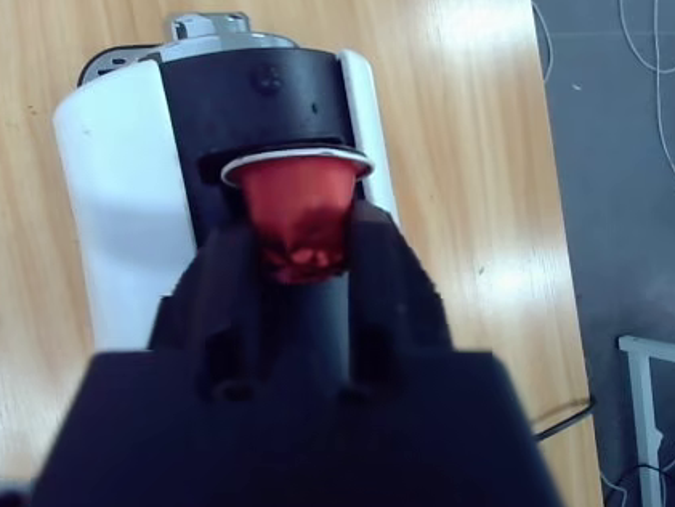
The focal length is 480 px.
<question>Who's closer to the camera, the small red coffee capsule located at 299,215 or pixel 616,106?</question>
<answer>small red coffee capsule located at 299,215</answer>
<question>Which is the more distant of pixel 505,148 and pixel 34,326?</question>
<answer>pixel 505,148</answer>
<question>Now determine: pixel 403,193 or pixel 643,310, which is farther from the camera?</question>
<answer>pixel 643,310</answer>
